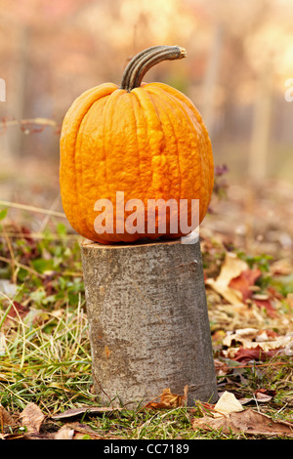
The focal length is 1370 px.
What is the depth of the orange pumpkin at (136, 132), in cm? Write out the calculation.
Edge pixels: (151, 46), (151, 239)
Actual size ≈ 27.4 cm
Apparent size = 239 - 46 = 193 px
Depth = focal length × actual size / apparent size = 1370 × 27.4 / 193 = 194.5 cm
